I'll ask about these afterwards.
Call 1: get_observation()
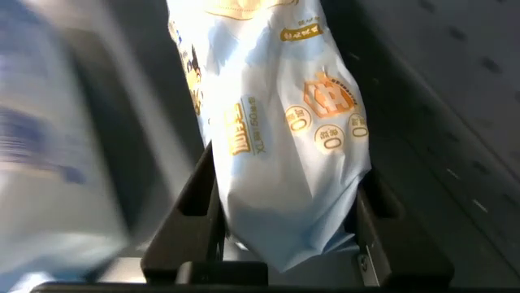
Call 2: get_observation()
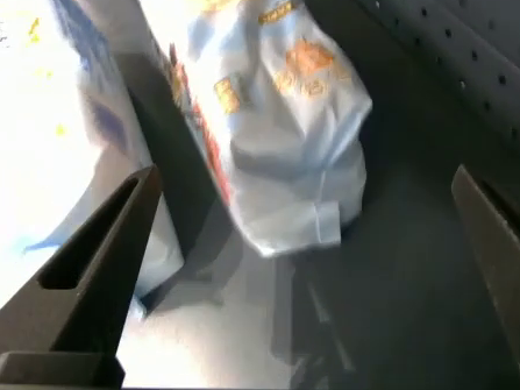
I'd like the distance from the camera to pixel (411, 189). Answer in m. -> 0.252
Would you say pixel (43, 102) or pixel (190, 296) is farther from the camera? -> pixel (190, 296)
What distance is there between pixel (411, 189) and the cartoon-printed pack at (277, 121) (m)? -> 0.142
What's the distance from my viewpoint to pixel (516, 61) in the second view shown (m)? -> 0.222
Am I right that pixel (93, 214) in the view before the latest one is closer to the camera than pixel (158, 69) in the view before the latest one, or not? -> yes
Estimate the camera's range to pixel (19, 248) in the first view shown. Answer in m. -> 0.105
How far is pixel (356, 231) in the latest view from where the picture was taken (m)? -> 0.241
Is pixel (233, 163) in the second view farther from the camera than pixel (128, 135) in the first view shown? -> no
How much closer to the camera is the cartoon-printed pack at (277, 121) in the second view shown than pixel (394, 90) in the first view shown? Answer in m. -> 0.070
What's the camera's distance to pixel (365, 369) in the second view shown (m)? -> 0.206
